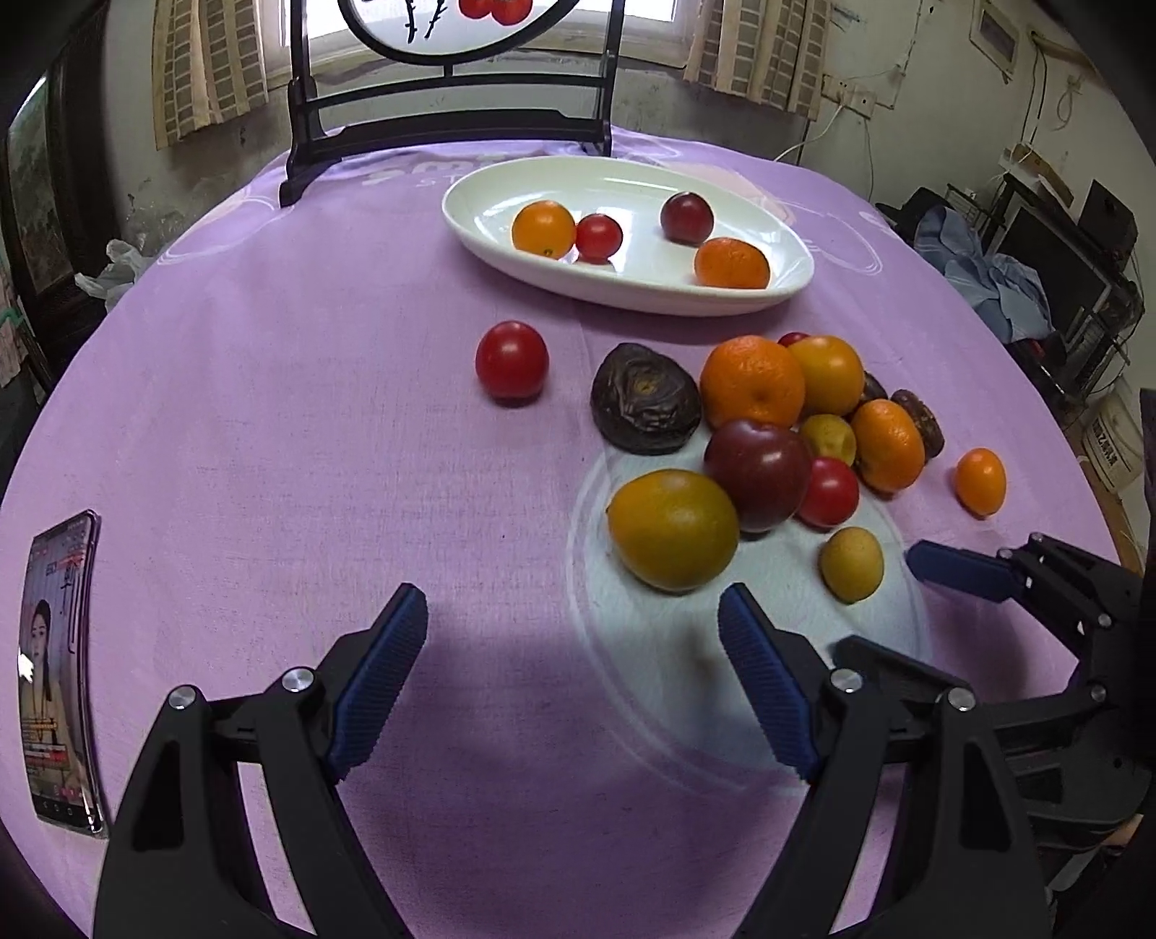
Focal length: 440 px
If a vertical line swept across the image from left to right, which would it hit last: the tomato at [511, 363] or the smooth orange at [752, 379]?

the smooth orange

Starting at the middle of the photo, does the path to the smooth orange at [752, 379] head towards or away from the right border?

towards

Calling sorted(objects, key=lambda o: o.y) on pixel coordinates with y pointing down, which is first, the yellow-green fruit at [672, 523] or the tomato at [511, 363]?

the tomato

